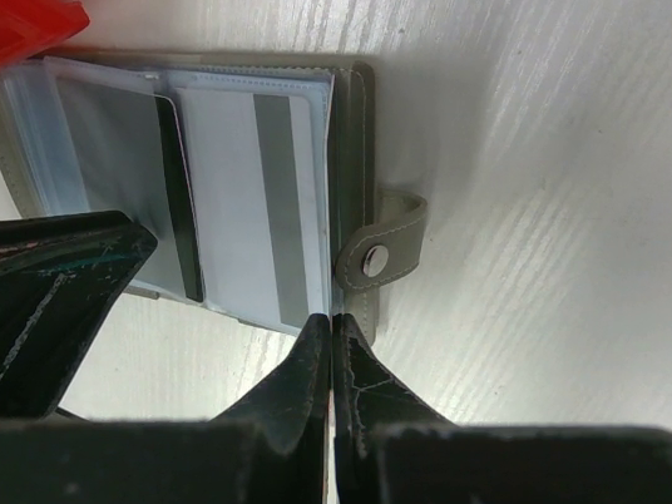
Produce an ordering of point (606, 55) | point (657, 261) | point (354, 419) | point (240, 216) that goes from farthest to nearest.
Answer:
point (240, 216), point (657, 261), point (606, 55), point (354, 419)

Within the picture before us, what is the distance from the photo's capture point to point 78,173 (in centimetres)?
21.2

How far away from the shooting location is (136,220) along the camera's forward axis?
0.210m

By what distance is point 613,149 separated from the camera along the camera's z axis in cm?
14.9

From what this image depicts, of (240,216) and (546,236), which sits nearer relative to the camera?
(546,236)

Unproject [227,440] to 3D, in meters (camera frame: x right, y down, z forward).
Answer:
(-0.007, 0.012, 0.033)

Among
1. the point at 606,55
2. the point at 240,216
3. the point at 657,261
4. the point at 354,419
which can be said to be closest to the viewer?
the point at 354,419

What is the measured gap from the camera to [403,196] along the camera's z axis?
176mm

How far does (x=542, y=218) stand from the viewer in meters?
0.165

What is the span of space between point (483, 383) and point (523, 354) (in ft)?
0.069

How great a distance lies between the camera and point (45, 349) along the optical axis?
182 mm

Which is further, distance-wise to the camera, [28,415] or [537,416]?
[537,416]

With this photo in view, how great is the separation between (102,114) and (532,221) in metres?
0.150

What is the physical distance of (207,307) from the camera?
0.224 metres

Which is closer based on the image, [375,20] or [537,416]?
[375,20]

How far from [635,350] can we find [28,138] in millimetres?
233

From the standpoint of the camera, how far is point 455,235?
178mm

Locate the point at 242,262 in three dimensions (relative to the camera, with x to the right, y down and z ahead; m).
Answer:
(-0.034, 0.004, 0.201)

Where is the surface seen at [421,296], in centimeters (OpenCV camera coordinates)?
(3.1, 1.6, 19.4)

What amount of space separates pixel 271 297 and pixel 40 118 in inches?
4.34

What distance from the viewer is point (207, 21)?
0.564ft

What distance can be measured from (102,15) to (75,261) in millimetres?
84

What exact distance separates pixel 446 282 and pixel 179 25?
123 mm
